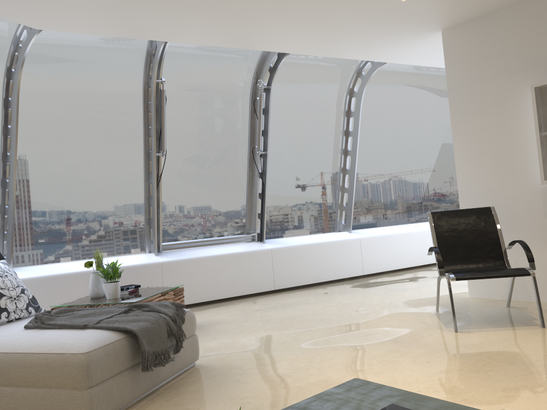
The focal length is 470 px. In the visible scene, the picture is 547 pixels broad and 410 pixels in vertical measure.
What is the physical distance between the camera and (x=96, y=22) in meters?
4.20

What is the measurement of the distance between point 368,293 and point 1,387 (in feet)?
13.9

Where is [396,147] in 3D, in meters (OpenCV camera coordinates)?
(2.06, -0.97, 7.94)

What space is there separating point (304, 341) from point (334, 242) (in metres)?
3.30

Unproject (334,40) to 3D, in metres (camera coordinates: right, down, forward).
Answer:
(0.66, -1.79, 5.16)

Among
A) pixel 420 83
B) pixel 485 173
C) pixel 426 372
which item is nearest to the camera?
pixel 426 372

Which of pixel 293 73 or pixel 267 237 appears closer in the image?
pixel 293 73

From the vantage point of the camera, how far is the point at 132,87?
5.76m

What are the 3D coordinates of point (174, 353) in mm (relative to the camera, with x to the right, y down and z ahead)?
(-655, 980, 3132)

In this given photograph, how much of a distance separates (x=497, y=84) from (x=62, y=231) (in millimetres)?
5134

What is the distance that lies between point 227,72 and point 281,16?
6.19 ft

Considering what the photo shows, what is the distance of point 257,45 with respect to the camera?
5082 mm

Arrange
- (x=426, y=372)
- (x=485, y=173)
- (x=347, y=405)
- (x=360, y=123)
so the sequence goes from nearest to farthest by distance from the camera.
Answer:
(x=347, y=405)
(x=426, y=372)
(x=485, y=173)
(x=360, y=123)

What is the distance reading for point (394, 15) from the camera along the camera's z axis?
4641mm

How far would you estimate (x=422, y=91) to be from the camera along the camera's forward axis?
786 centimetres

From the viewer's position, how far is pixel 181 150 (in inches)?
245

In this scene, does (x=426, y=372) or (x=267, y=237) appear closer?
(x=426, y=372)

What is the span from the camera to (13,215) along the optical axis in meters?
5.21

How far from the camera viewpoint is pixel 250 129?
659 cm

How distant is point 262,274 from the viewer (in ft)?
21.3

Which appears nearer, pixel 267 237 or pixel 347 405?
pixel 347 405

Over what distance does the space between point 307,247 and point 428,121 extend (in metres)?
3.26

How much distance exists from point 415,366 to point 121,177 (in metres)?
4.28
